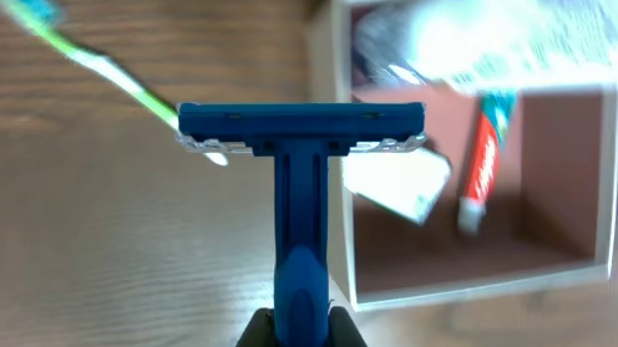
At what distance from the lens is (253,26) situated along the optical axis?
31.2cm

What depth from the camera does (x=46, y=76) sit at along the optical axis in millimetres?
286

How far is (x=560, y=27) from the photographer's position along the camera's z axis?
211 millimetres

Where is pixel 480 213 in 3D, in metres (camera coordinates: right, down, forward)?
(0.144, 0.034, 0.344)

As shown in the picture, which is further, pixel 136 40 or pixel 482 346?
pixel 482 346

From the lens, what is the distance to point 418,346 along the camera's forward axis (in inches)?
14.68

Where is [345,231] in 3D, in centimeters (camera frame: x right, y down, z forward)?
(2.3, 3.6, 25.2)

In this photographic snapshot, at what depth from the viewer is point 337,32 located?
24.1cm

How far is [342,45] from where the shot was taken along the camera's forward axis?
0.237m

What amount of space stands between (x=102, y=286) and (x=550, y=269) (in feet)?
1.115

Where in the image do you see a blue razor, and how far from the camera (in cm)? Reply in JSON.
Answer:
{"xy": [299, 210], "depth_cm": 8.0}

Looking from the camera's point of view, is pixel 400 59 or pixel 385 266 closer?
pixel 400 59

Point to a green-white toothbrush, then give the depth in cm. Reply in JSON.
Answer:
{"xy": [95, 67], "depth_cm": 29.1}

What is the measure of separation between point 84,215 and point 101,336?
0.100m

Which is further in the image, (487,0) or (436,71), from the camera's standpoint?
(436,71)

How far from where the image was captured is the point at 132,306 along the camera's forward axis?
12.45 inches

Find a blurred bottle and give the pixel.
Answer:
[538,24]

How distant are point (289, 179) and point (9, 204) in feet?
0.999

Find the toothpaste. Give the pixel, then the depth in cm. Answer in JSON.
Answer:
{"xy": [476, 166], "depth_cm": 34.3}

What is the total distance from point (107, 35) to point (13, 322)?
23.3cm

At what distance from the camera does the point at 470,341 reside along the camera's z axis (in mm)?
383
